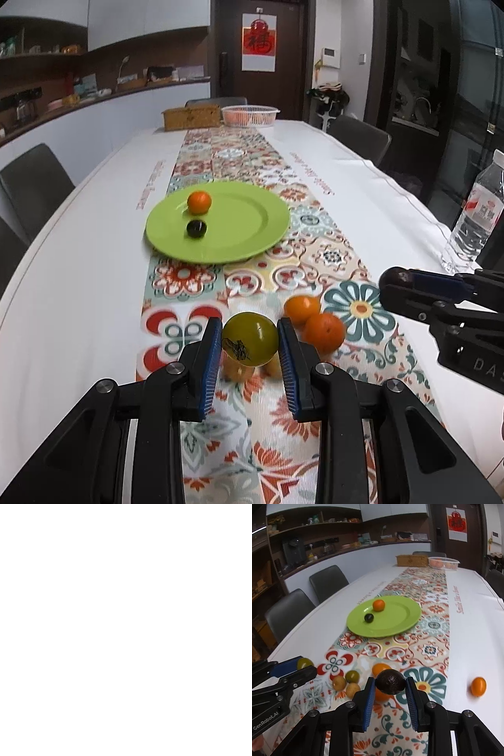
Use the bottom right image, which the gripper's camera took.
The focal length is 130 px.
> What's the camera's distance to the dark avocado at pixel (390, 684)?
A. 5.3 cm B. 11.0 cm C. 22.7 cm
B
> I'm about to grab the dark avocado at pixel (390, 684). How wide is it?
2.8 cm
